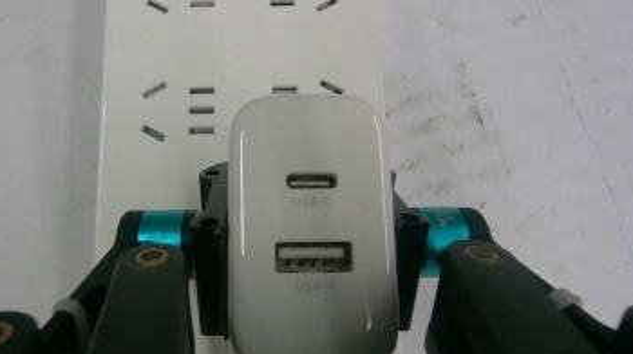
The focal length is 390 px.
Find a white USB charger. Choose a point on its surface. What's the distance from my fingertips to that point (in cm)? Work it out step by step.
Where the fingertips would meet: pixel (293, 245), depth ≈ 11.2 cm
White USB charger: pixel (313, 235), depth ≈ 8.3 cm
Ahead = object depth − fingertip depth = 8.3 − 11.2 = -2.9 cm
Right of the fingertips ≈ 0.2 cm
Down from the fingertips ≈ -0.4 cm
Total distance = √(ahead² + right² + down²) = √((-2.9)² + 0.2² + (-0.4)²) = 2.9 cm
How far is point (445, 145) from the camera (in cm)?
14.9
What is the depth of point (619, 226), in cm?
14.5
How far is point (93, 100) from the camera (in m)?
0.15
